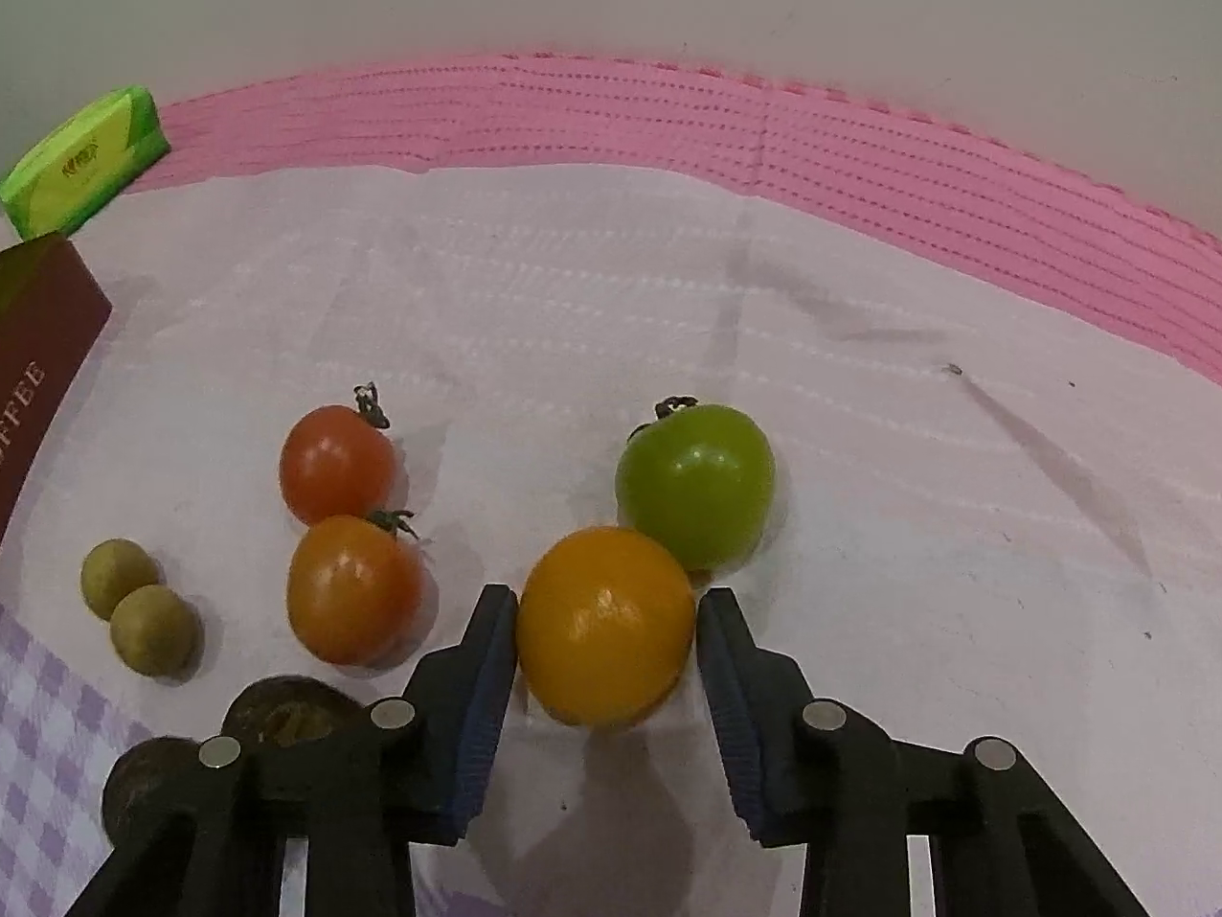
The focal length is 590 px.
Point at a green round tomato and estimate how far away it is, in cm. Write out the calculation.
Position in the image: (695, 472)
Edges: (636, 432), (763, 527)
Apparent size = sqrt((763 - 636)^2 + (527 - 432)^2) = 159 px
Actual size: about 3.4 cm
Distance = focal length * actual size / apparent size = 590 * 3.4 / 159 = 12.6 cm
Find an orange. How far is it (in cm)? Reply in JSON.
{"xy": [604, 611], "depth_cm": 10.4}
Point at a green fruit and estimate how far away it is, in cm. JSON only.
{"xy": [152, 624], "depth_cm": 11.2}
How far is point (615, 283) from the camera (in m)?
0.192
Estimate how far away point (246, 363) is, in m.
0.181
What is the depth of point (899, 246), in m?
0.210
